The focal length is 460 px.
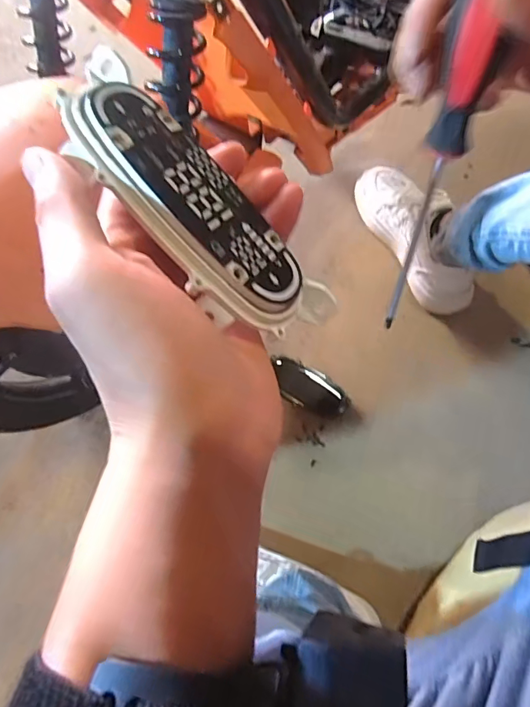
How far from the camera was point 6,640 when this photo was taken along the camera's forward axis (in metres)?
0.61

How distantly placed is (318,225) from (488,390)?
393 mm

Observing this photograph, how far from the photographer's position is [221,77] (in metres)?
0.48

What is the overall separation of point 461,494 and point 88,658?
2.093 ft

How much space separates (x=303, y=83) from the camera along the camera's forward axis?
442 mm

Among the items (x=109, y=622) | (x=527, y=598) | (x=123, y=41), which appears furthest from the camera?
(x=123, y=41)

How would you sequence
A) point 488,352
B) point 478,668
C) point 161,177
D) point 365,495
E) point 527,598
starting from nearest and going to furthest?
point 161,177 < point 478,668 < point 527,598 < point 365,495 < point 488,352

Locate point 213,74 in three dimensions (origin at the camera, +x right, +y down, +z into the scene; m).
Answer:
(-0.058, -0.319, 0.481)

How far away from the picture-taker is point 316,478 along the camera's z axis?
664 millimetres

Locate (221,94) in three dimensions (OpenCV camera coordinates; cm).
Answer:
(-5.1, -30.8, 50.2)

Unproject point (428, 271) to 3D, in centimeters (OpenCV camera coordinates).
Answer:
(25.6, -13.2, 70.9)

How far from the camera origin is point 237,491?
6.04 inches

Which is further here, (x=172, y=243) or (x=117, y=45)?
(x=117, y=45)

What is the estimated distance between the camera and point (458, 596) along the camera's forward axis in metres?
0.52

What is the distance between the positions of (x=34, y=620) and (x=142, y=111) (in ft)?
2.16

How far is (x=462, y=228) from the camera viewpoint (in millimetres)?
611

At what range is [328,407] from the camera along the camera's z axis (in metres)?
0.68

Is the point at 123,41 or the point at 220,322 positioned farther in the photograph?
the point at 123,41

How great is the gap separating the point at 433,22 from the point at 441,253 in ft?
1.55

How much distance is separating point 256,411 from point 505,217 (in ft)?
1.68

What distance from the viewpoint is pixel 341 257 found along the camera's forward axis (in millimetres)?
792

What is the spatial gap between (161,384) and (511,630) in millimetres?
329

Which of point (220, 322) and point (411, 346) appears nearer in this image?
point (220, 322)
